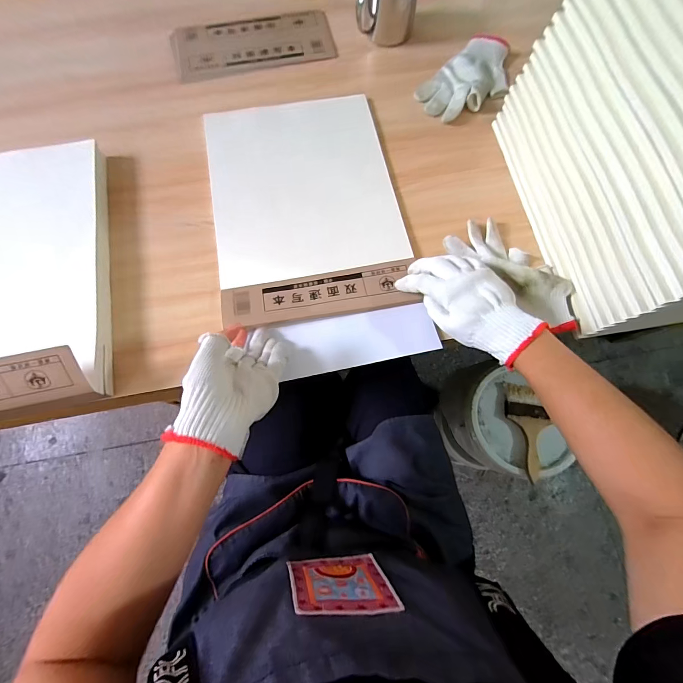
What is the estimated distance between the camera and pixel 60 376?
14.27 inches

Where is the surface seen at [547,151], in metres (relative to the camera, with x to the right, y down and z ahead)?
(0.270, -0.250, 0.447)

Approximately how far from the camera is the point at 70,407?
1.298ft

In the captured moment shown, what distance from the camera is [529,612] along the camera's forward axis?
41.38 inches

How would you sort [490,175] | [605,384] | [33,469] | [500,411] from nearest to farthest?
1. [605,384]
2. [490,175]
3. [500,411]
4. [33,469]

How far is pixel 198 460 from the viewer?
0.285 meters

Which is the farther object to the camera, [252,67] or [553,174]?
[252,67]

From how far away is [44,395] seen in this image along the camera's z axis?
373 millimetres

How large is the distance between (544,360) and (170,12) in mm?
937

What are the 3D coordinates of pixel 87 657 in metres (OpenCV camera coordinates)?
(-0.185, 0.230, 0.248)

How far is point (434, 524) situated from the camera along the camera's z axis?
0.470 m

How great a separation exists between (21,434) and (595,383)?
5.283 ft

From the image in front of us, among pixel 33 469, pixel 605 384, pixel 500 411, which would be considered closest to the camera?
pixel 605 384

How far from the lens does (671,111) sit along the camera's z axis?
30.2 cm

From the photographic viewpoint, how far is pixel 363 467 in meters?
0.517

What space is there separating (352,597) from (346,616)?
0.077ft

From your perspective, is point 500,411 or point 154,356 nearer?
point 154,356

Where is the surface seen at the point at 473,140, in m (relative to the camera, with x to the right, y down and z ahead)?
(0.209, -0.317, 0.538)

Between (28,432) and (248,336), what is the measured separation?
49.63 inches

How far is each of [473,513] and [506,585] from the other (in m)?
0.215

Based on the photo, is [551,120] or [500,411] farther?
[500,411]

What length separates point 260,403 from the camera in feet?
1.084

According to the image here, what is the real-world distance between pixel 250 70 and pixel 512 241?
1.713 ft
